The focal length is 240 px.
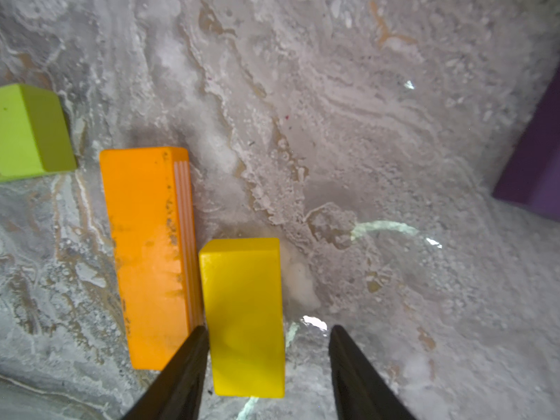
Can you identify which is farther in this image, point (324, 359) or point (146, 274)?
point (324, 359)

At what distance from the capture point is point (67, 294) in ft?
0.359

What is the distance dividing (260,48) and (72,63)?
0.076m

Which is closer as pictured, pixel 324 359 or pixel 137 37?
pixel 137 37

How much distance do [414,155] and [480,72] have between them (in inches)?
1.29

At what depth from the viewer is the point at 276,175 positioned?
95 mm

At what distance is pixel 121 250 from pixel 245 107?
7.0 centimetres

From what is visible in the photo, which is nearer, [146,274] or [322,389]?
[146,274]

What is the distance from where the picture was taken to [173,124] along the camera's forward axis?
9.2 centimetres

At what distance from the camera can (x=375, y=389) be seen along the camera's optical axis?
0.219 feet

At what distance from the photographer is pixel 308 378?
0.374ft

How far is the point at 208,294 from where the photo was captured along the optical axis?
9.0 cm

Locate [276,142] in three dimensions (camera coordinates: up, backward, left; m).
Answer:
(0.025, -0.092, 0.002)

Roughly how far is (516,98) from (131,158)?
0.137 m

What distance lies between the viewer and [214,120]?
0.300 ft

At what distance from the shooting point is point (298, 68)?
3.42 inches

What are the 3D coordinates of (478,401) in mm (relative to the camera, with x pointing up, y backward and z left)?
(-80, -113, -89)

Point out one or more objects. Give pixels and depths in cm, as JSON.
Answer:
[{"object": "long orange block", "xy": [147, 254], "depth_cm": 8.8}, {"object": "short yellow block", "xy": [242, 309], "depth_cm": 9.1}]
